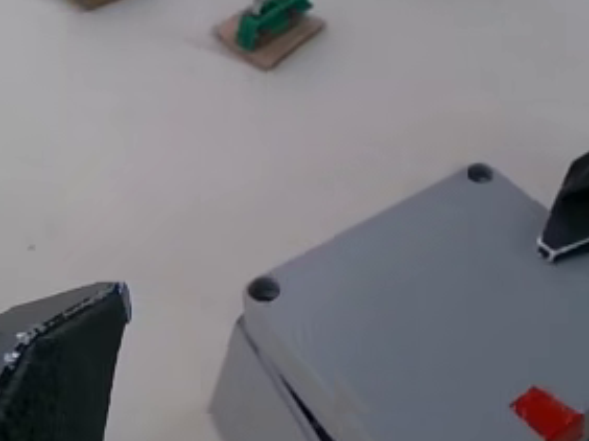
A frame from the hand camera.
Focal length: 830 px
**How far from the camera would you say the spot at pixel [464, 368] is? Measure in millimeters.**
Around 174 mm.

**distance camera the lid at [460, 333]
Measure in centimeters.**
Around 18.0 cm.

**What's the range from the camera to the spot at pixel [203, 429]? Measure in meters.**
Around 0.224 m.

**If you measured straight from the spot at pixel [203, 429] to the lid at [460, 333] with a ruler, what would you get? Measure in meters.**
Around 0.082 m.

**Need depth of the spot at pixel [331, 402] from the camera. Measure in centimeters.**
Around 16.9 cm.

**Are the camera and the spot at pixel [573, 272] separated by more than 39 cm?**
No.

